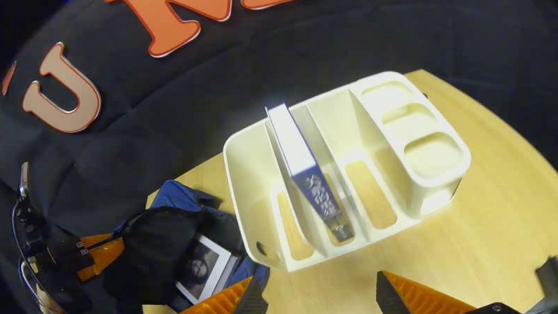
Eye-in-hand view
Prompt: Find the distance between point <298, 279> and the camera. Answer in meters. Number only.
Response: 0.341

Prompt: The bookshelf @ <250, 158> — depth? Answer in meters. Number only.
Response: 0.428

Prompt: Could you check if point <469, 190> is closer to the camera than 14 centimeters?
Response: No

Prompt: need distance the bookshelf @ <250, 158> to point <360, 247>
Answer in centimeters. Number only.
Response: 27.1

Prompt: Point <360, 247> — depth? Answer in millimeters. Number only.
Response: 331

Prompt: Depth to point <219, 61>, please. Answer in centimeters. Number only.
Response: 44.0

